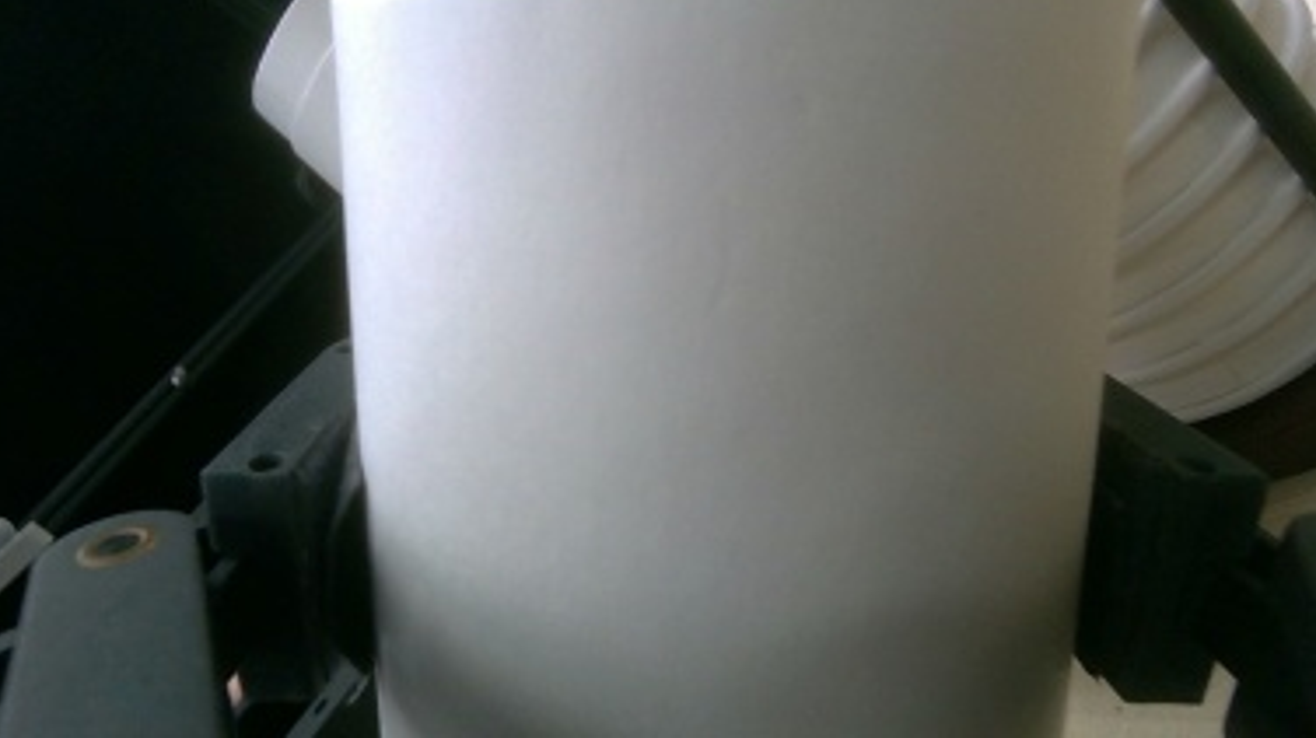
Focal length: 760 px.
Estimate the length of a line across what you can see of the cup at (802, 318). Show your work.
Real size ≈ 6.2 cm
Opposite edges: (351, 318), (1104, 318)
Size in pixels = 1104 - 351 = 753 px
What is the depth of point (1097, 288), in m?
0.060
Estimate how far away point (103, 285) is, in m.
1.239
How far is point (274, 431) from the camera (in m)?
0.072
